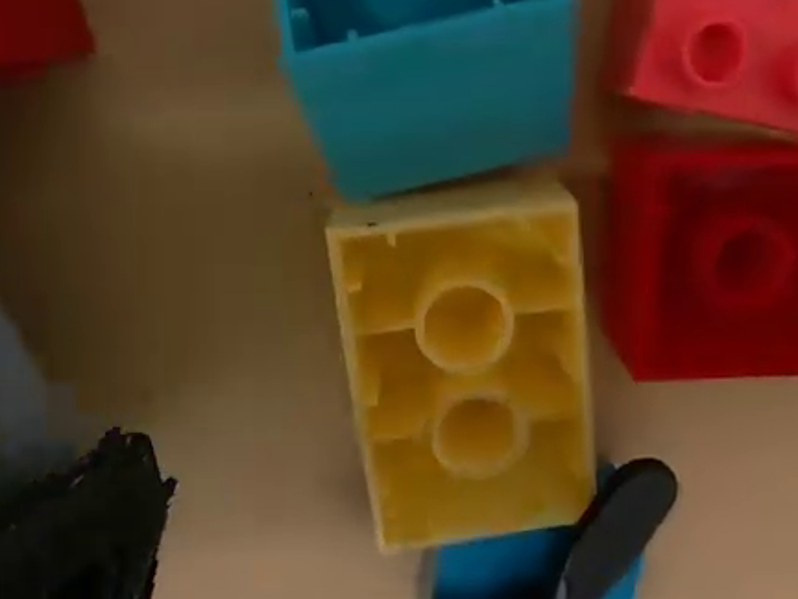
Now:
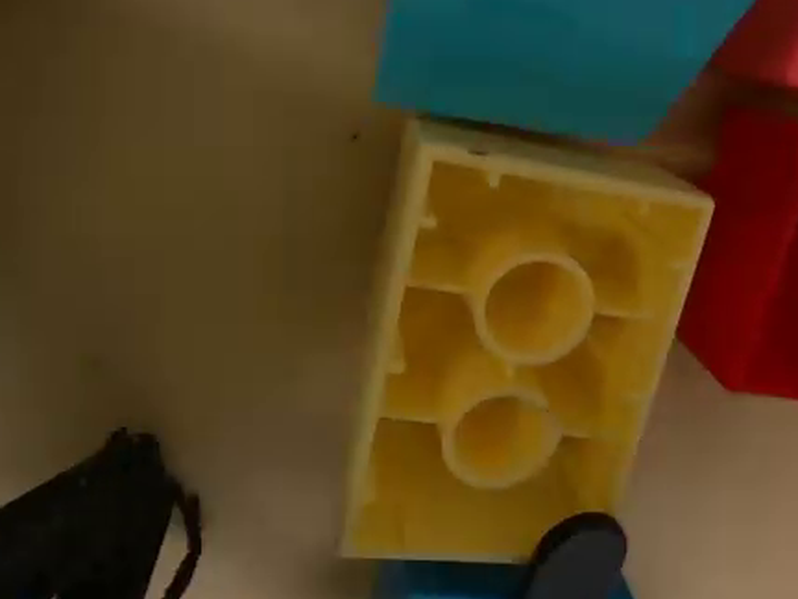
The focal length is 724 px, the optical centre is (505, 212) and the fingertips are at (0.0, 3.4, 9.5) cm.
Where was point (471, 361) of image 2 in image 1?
[432, 374]
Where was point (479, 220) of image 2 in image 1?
[407, 262]
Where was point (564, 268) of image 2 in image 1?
[477, 288]
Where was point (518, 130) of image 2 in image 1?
[440, 183]
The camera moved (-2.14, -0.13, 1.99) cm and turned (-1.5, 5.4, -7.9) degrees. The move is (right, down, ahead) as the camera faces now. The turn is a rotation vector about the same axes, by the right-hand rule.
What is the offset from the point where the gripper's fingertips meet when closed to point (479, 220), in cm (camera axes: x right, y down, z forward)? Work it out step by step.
Match in image 1: (407, 262)
Lens distortion: small
Corrected for the turn = (407, 262) rotated by (1.5, -5.4, 7.9) degrees = (332, 225)
Disparity in x = 332 - 479 = -147 px
Pixels from centre = 332 - 505 = -173 px
Depth = (focal length * move right - pixels from centre * move ahead) / disparity = (724 * (-2.14) - (-173) * 1.99) / (-147) = (-1549.36 - (-344.27)) / (-147) = -1205.09 / (-147) = 8.2 cm
Right of the camera = (x - centre x) * depth / focal length = (479 - 505) * 8.2 / 724 = -0.3 cm
Down from the camera = (y - centre y) * depth / focal length = (220 - 212) * 8.2 / 724 = 0.1 cm
Offset = (right, down, depth) - fingertips = (-0.3, 0.1, 8.2) - (0.0, 3.4, 9.5) = (-0.3, -3.3, -1.3) cm
Would closing now pinch that exact spot? no
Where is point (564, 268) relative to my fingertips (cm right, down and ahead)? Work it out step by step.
Match in image 1: (477, 288)
Lens distortion: small
Corrected for the turn = (477, 288) rotated by (1.5, -5.4, 7.9) degrees = (400, 260)
Disparity in x = 400 - 564 = -164 px
Pixels from centre = 400 - 505 = -105 px
Depth = (focal length * move right - pixels from centre * move ahead) / disparity = (724 * (-2.14) - (-105) * 1.99) / (-164) = (-1549.36 - (-208.95)) / (-164) = -1340.41 / (-164) = 8.2 cm
Right of the camera = (x - centre x) * depth / focal length = (564 - 505) * 8.2 / 724 = 0.7 cm
Down from the camera = (y - centre y) * depth / focal length = (268 - 212) * 8.2 / 724 = 0.6 cm
Offset = (right, down, depth) - fingertips = (0.7, 0.6, 8.2) - (0.0, 3.4, 9.5) = (0.7, -2.8, -1.3) cm
Would closing now pinch that exact spot? no
